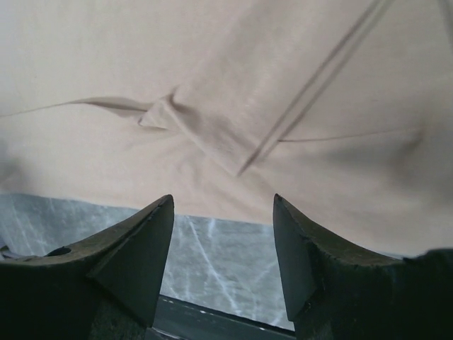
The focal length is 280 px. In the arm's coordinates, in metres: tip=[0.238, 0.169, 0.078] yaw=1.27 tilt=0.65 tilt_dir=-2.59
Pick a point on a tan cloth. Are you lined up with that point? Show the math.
Tan cloth: at (315, 102)
Going straight down, the gripper lands at: (272, 157)
Offset right in the picture: about 0.026 m
Offset up in the picture: about 0.042 m
Picture right, in the arm's axes = (cos(yaw), sin(yaw)) = (cos(1.27), sin(1.27)) = (0.296, 0.955)
Picture up, in the arm's axes = (-sin(yaw), cos(yaw)) = (-0.955, 0.296)
Move = offset right * picture right + offset up * picture up = 0.026 * (0.296, 0.955) + 0.042 * (-0.955, 0.296) = (-0.032, 0.037) m
New position = tip + move = (0.238, 0.169) + (-0.032, 0.037) = (0.206, 0.206) m
Length of the move = sqrt((-0.032)^2 + 0.037^2) = 0.049 m
Lined up (within 0.02 m)? 0.049 >= 0.02, so no
